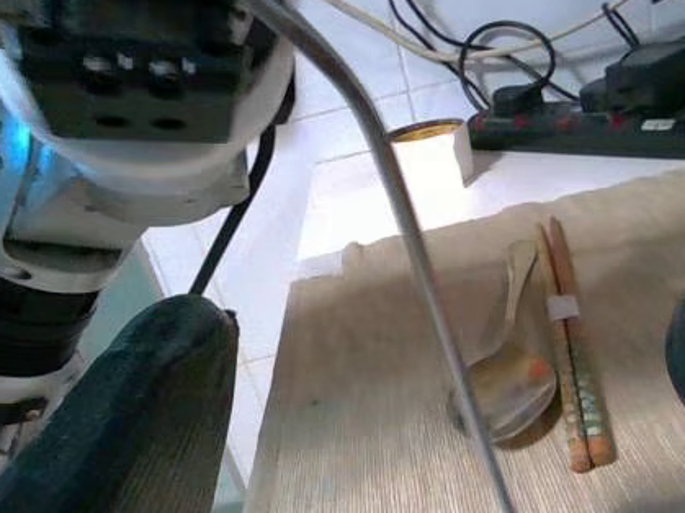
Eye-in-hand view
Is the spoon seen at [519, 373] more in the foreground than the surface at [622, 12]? Yes
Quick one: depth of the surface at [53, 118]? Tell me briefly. About 5.0 in from the camera.
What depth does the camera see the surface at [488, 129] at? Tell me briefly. Its depth is about 24.3 in.
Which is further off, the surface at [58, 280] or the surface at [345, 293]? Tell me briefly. The surface at [345, 293], I'd say.
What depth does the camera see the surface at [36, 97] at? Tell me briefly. The depth is 4.8 in.
